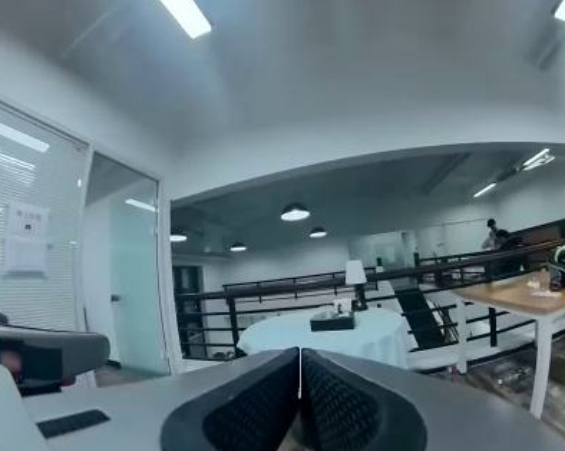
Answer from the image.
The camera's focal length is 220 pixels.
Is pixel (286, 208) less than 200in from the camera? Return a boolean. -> true
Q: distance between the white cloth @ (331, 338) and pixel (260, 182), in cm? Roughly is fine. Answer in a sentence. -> Measured in 3D, the distance from the white cloth @ (331, 338) to pixel (260, 182) is 186cm.
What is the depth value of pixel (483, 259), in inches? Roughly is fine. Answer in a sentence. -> From the viewpoint of this photo, pixel (483, 259) is 60in away.
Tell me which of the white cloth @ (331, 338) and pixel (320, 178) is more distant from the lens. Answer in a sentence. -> Comparing how far the white cloth @ (331, 338) and pixel (320, 178) are from the camera, the farther is pixel (320, 178).
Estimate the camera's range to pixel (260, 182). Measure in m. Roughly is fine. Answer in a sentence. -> Along the camera's viewing axis, pixel (260, 182) is 2.42m out.
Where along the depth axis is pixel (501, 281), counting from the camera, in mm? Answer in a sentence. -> The camera sees pixel (501, 281) at a depth of 1341mm.
